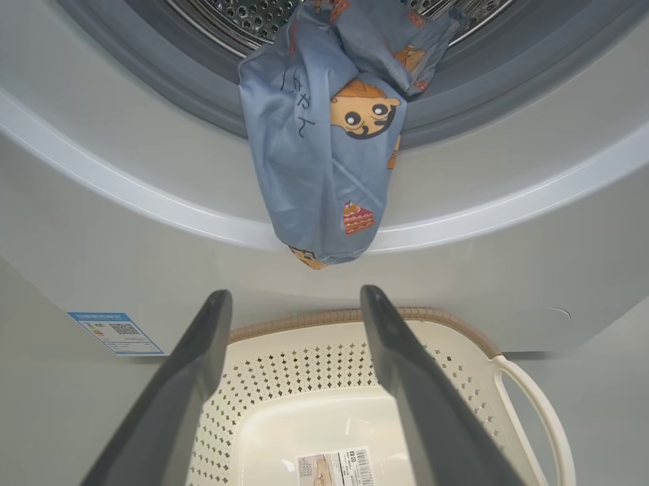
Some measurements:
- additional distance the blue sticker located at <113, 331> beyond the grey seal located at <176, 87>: 6.7 inches.
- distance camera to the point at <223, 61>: 7.2 inches.
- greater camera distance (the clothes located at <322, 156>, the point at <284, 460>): The point at <284, 460>.
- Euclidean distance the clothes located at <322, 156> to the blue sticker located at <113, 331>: 13.2 inches.
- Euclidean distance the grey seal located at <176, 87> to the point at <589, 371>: 23.6 inches.
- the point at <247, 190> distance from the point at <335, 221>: 2.9 inches.
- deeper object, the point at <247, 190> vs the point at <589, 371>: The point at <589, 371>.
